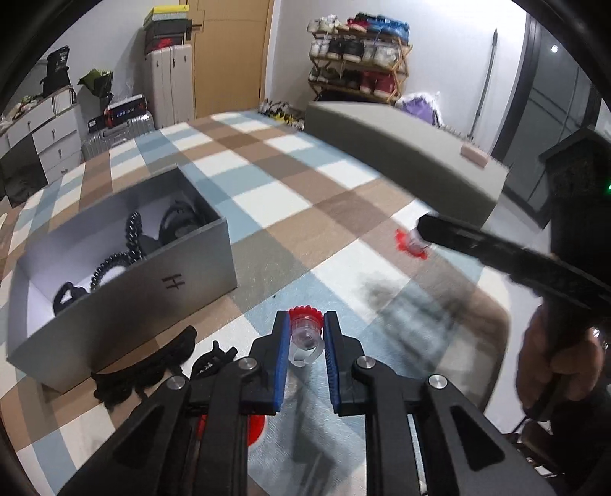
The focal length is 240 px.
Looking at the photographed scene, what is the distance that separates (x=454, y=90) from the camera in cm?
88.9

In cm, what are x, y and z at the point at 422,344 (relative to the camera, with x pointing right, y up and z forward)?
(8.9, -6.4, 15.7)

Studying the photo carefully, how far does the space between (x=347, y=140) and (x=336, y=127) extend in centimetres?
3.8

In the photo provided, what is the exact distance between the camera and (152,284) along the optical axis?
4.43 inches

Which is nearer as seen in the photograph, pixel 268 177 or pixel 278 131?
pixel 268 177

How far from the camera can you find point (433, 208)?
334 millimetres

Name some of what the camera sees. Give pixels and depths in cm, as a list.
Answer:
- grey box (125, 290): 9.9 cm
- checked cloth (343, 214): 24.8 cm

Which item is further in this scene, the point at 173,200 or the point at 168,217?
the point at 173,200

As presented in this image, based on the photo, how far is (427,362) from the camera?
5.78 inches

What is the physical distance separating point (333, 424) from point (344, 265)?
0.13m

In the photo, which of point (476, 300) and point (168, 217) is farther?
point (476, 300)

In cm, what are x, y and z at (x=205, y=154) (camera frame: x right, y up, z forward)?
(-15.7, 16.7, 31.8)

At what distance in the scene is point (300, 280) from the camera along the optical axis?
185mm

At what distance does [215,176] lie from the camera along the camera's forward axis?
0.901 feet

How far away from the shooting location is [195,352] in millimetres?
135

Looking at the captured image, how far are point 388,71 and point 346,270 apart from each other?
1407mm

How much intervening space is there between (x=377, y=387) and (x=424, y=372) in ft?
0.35

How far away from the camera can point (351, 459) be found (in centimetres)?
10.1
